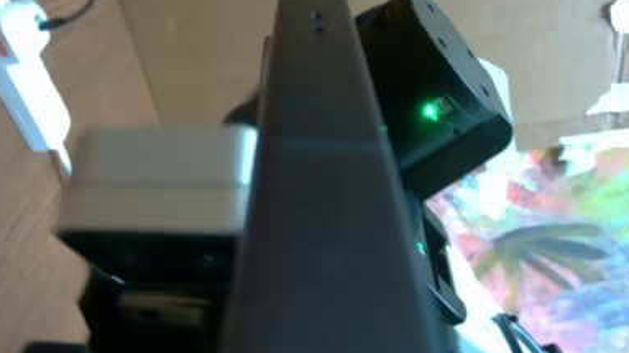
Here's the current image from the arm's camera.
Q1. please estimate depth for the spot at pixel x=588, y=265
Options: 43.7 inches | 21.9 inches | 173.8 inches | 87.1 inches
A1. 43.7 inches

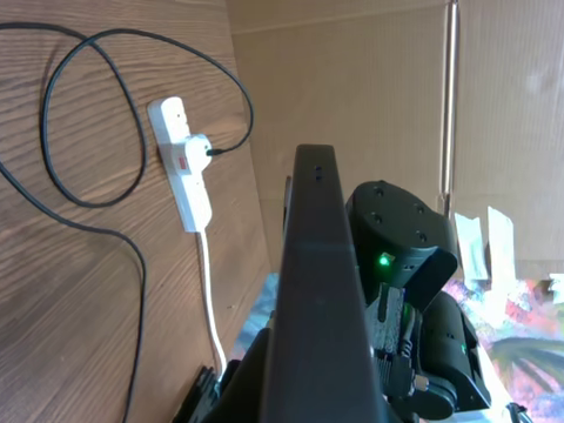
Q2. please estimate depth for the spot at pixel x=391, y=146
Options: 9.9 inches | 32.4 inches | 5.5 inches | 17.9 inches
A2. 32.4 inches

